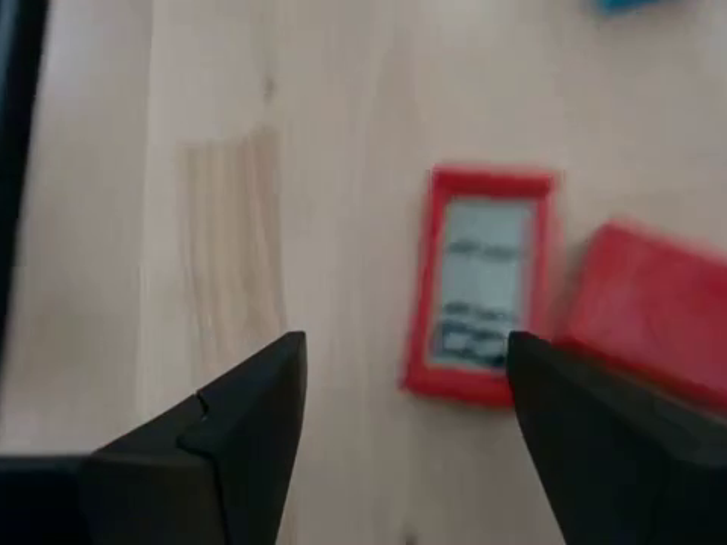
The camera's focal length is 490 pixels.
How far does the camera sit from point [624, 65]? about 154 millimeters
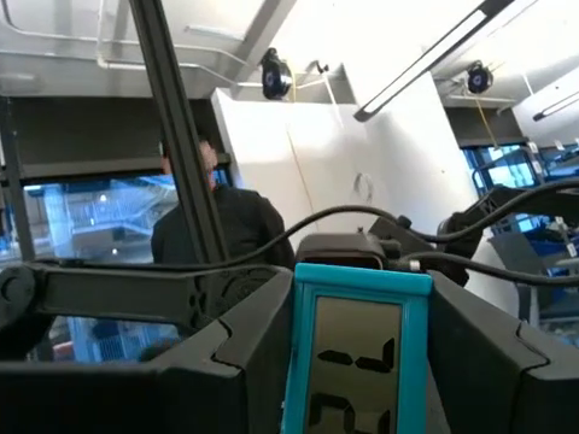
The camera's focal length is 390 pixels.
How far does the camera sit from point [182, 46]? about 2624 millimeters
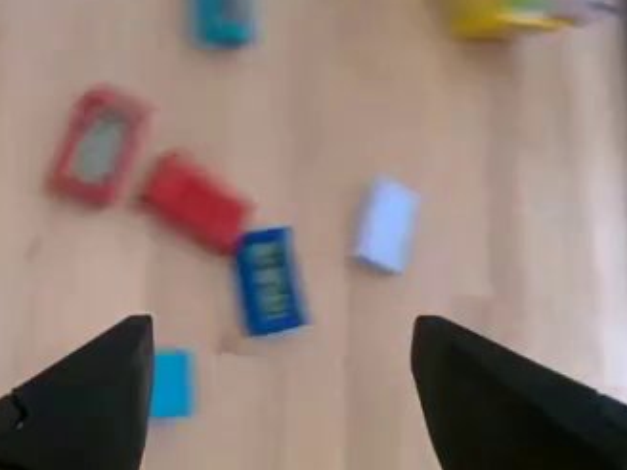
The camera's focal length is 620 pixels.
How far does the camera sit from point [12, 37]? about 318 millimeters
